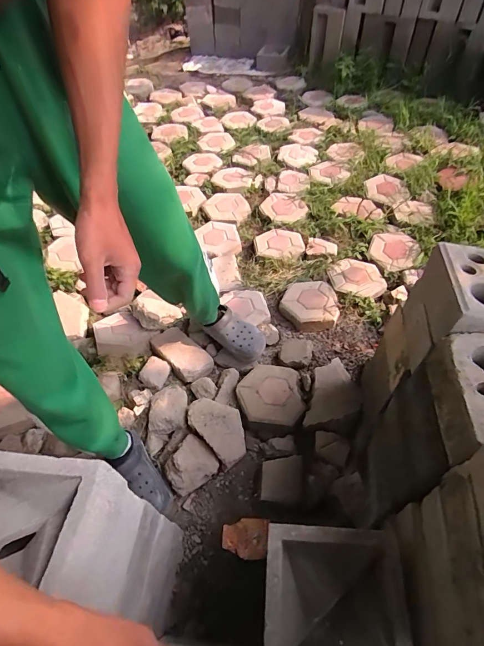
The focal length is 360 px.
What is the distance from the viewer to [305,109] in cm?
212.8

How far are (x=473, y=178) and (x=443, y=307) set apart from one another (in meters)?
1.223

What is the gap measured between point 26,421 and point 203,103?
2.058 meters

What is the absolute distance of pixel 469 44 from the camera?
1.835 m

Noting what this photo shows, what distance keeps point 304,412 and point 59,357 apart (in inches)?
25.14

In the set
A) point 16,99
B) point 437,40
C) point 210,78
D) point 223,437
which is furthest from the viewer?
point 210,78

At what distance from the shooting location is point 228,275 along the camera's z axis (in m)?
1.371

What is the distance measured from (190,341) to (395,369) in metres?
0.647

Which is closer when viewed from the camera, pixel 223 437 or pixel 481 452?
pixel 481 452

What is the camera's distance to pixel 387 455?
727 mm

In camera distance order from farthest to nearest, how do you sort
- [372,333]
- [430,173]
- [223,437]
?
[430,173] > [372,333] > [223,437]

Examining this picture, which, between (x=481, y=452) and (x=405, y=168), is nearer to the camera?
(x=481, y=452)

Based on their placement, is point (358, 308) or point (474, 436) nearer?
point (474, 436)

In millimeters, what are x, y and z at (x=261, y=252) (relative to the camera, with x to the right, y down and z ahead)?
(78, -272, 1440)

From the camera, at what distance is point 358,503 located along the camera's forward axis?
2.688ft

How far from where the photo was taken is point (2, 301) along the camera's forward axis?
49.5 centimetres

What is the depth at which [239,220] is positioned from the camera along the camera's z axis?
1.597m

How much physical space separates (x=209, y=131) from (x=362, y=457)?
1919 mm

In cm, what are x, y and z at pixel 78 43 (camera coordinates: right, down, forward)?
(-15.6, -26.6, 36.8)

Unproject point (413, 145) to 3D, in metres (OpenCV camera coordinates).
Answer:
(0.829, -0.846, 1.791)

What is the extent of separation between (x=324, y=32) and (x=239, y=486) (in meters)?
2.547

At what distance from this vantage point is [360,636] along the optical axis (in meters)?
0.480

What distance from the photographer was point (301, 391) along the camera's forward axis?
104.1cm
